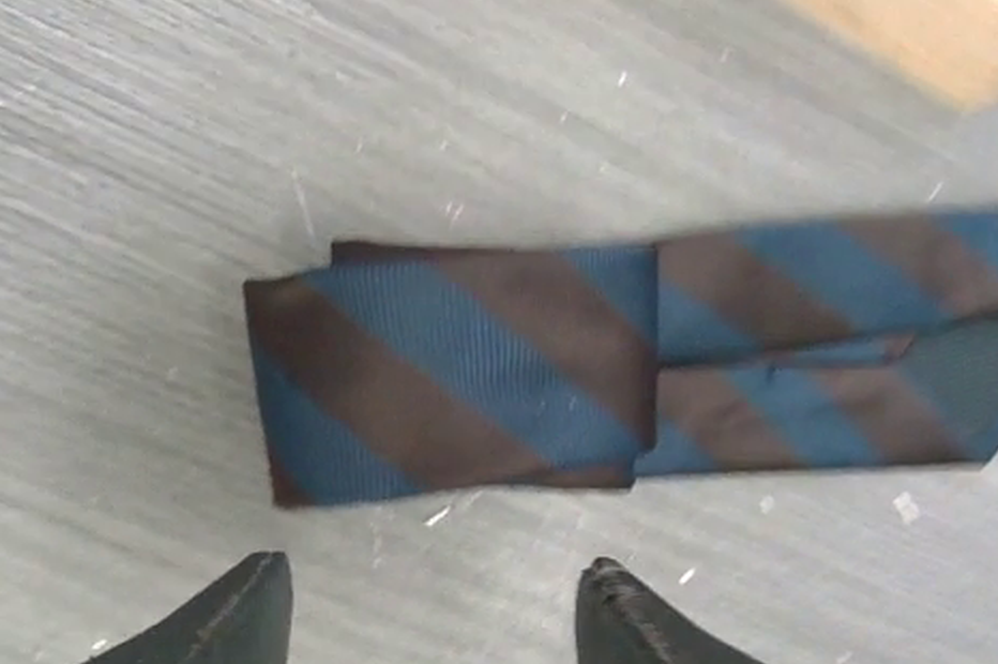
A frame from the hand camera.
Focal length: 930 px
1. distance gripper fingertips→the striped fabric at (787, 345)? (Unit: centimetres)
Around 17.5 cm, I'd say.
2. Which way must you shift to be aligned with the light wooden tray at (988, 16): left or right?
Right, as far as I can tell.
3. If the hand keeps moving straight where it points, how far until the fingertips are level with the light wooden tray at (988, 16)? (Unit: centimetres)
Close to 16.1 cm.
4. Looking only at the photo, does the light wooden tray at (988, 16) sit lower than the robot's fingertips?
No.
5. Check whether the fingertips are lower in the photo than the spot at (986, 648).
No.
